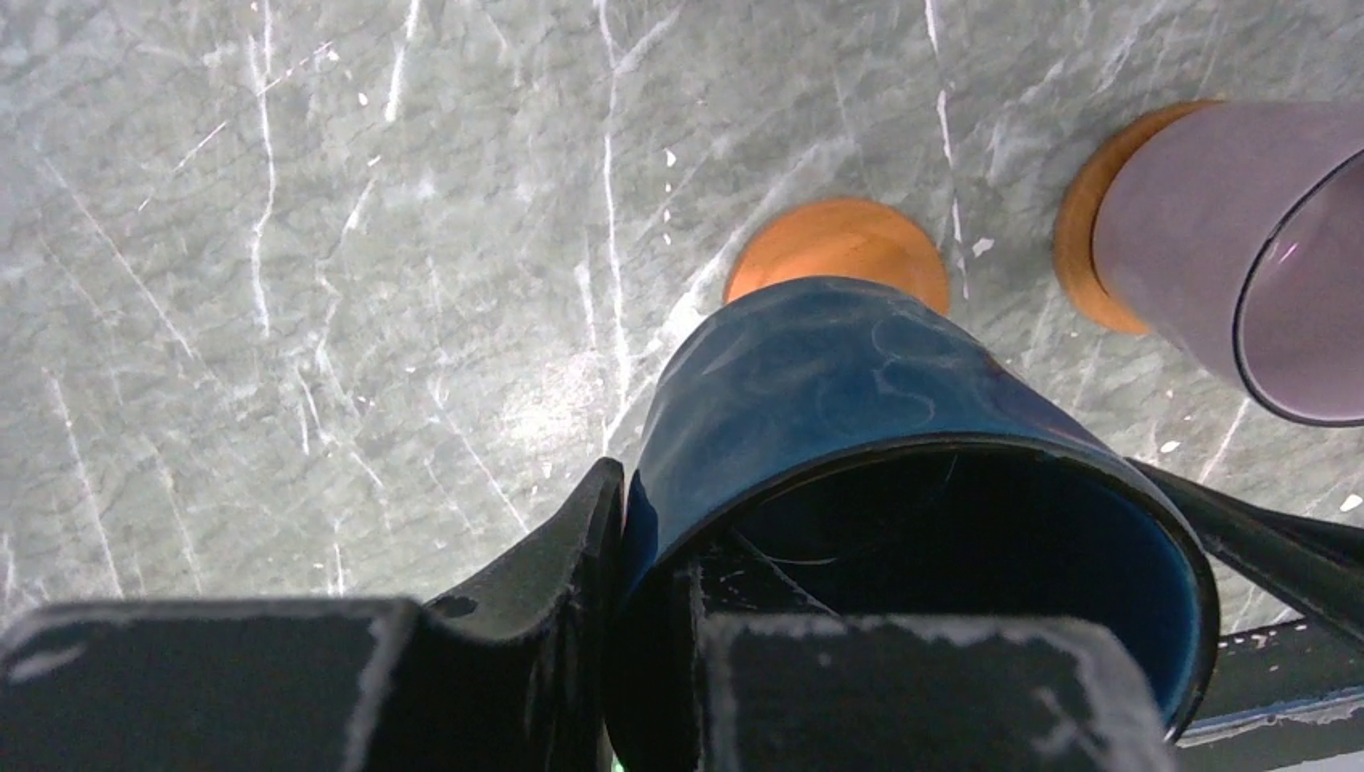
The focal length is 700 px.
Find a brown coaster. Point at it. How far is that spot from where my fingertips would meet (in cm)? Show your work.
Where the fingertips would meet: pixel (651, 472), depth ~ 14.9 cm
Brown coaster: pixel (840, 237), depth ~ 26.7 cm
Forward = object depth - fingertip depth = 26.7 - 14.9 = 11.8 cm
Right of the fingertips ~ 6.8 cm
Down from the fingertips ~ -7.6 cm
Total distance = sqrt(forward**2 + right**2 + down**2) = sqrt(11.8**2 + 6.8**2 + (-7.6)**2) = 15.6 cm
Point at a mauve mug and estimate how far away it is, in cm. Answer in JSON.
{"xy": [1229, 224], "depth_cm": 19.6}
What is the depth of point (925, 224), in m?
0.271
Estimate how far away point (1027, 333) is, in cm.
29.3
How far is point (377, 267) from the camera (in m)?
0.271
